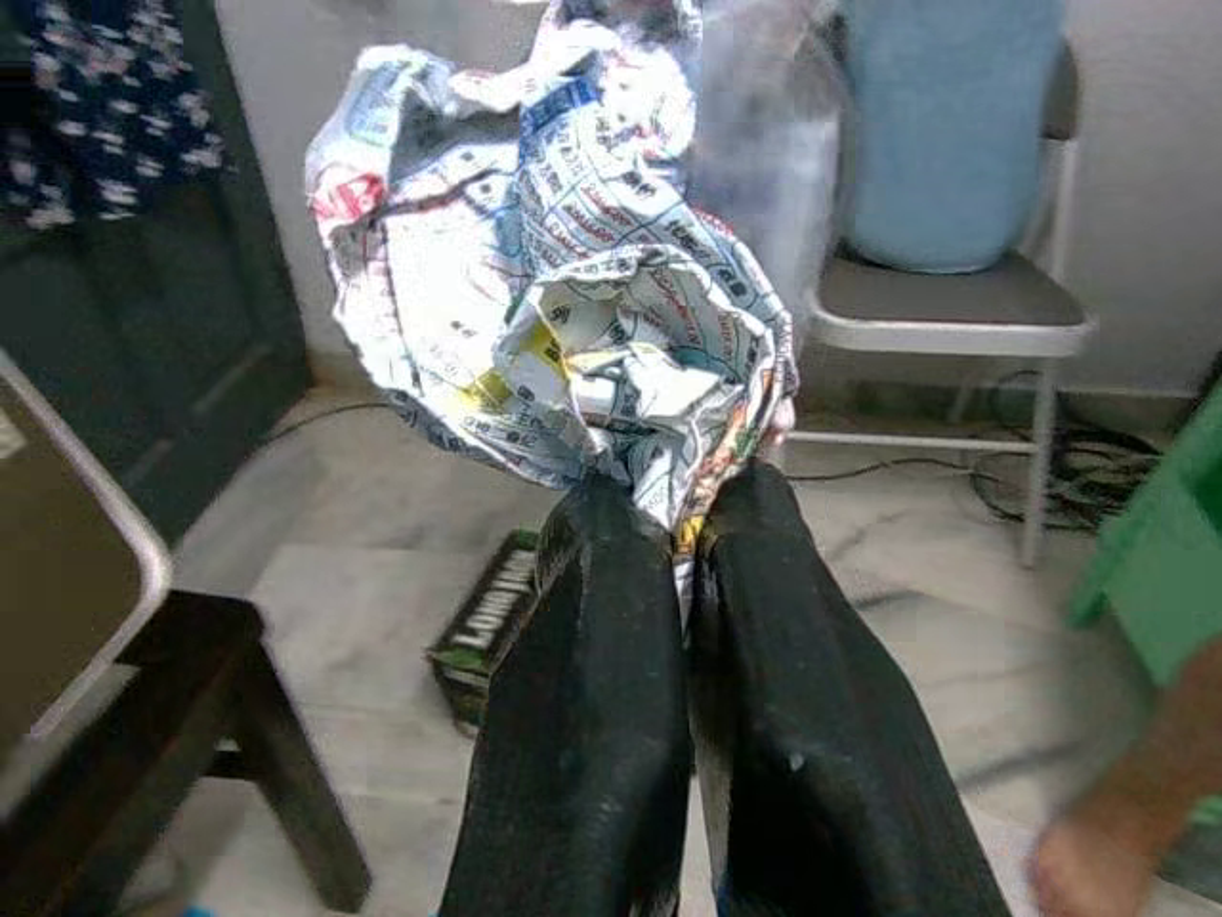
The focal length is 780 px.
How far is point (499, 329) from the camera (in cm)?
9.6
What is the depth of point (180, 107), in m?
1.029
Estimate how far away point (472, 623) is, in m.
0.895
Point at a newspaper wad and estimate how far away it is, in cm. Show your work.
Location: (566, 323)
Opposite edges: (364, 368), (748, 253)
Size in the image = sqrt((748 - 364)^2 + (368 - 253)^2) = 401 px
Actual size: about 4.9 cm
Depth = focal length * actual size / size in the image = 780 * 4.9 / 401 = 9.5 cm
